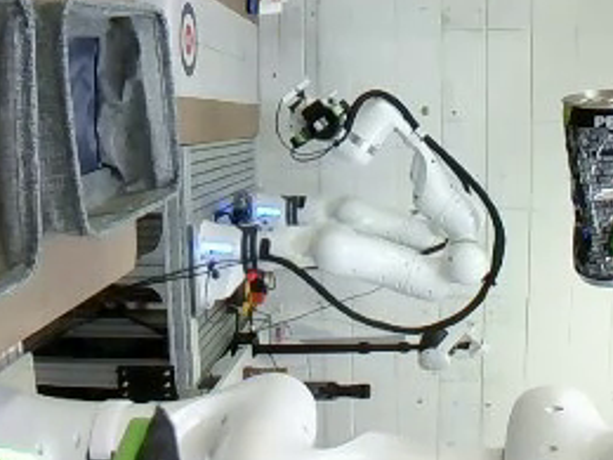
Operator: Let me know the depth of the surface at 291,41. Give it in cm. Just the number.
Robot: 365.5
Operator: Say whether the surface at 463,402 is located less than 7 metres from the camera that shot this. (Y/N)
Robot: Y
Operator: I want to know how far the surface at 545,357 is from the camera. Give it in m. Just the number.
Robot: 3.793
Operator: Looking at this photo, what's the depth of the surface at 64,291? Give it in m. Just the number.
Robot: 0.902
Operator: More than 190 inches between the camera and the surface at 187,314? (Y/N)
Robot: N
